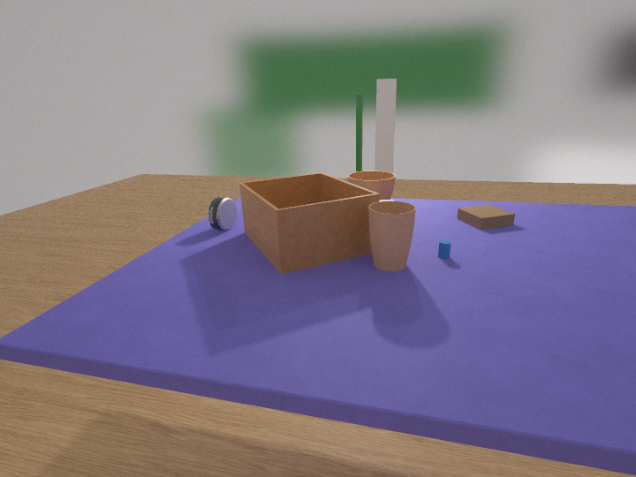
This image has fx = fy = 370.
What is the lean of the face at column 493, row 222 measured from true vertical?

Approx. 1°

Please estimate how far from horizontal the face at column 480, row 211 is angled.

Approx. 0°

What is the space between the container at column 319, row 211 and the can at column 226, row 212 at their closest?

Approx. 4.8 centimetres

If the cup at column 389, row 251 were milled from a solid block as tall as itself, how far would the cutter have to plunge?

Approx. 11.6 centimetres

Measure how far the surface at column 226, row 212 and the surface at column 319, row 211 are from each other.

Approx. 33.1 centimetres

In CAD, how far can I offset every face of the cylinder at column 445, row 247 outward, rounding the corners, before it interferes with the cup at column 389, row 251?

Approx. 7.1 centimetres

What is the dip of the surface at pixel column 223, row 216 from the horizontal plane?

Approx. 90°

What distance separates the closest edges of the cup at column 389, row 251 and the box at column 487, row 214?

Approx. 27.1 centimetres

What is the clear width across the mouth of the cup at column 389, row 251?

Approx. 8.3 centimetres

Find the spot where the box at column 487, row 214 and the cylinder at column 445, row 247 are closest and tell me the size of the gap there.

Approx. 19.1 centimetres

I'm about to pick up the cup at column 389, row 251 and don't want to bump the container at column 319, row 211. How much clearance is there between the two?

Approx. 2.1 centimetres

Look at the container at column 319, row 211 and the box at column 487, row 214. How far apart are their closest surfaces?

Approx. 28.9 centimetres

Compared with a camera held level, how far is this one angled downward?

Approx. 21°

